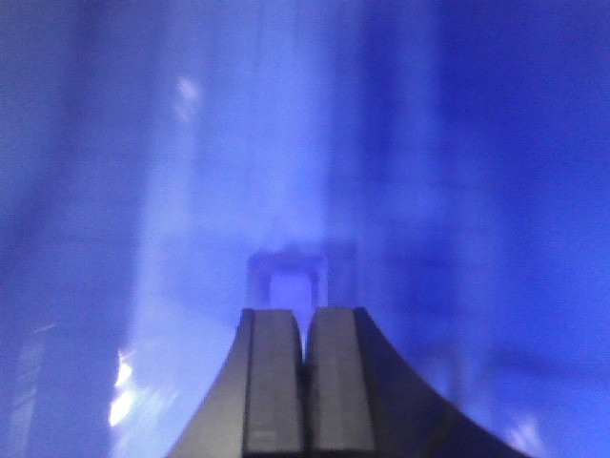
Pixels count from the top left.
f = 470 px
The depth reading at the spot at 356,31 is 35cm.
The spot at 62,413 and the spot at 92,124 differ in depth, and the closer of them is the spot at 62,413.
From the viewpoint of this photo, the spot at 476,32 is 35cm away.
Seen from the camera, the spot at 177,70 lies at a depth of 34cm.
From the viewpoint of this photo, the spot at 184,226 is 31cm away.
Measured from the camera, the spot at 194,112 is 34cm away.
